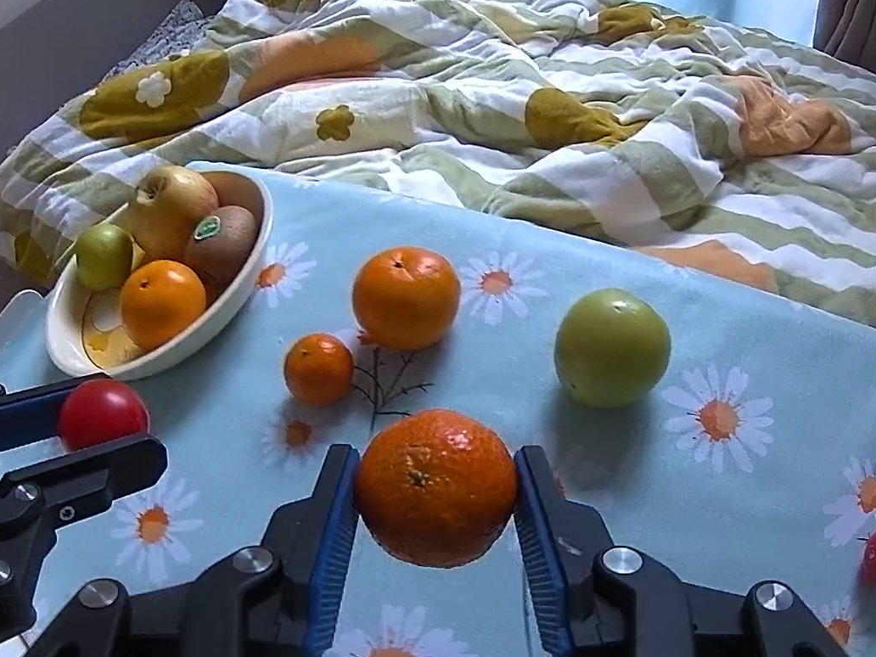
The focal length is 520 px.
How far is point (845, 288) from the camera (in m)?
0.399
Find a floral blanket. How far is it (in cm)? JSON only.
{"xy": [729, 151], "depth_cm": 59.9}
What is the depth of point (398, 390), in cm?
27.2
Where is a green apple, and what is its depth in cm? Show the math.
Pixel: (611, 350)
Edges: (574, 398), (645, 303)
Apparent span = sqrt((645 - 574)**2 + (398 - 303)**2) = 119 px
Actual span ~ 5.3 cm
Distance = focal length * actual span / apparent span = 520 * 5.3 / 119 = 23.2 cm
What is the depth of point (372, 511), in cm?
10.6
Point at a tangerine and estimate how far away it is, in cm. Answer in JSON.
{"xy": [437, 477], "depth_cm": 10.2}
